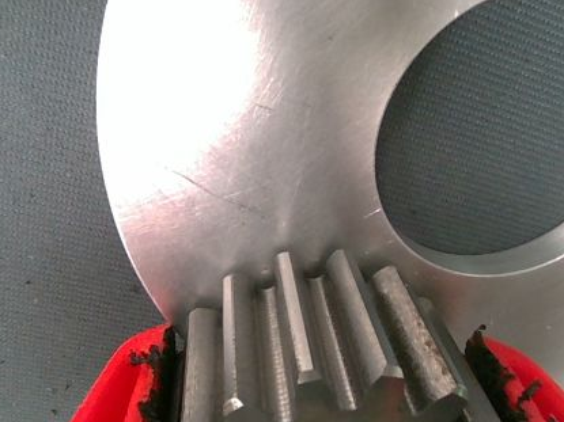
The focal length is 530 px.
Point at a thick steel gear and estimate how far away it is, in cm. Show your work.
Position in the image: (337, 419)
Edge pixels: (184, 396), (483, 396)
Apparent size = 483 − 184 = 299 px
True size ≈ 4.2 cm
Distance from the camera = focal length × true size / apparent size = 530 × 4.2 / 299 = 7.4 cm
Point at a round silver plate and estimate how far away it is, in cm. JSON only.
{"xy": [262, 35], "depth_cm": 7.6}
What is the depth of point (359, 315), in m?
0.078
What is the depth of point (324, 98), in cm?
8.2
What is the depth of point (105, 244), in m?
0.096
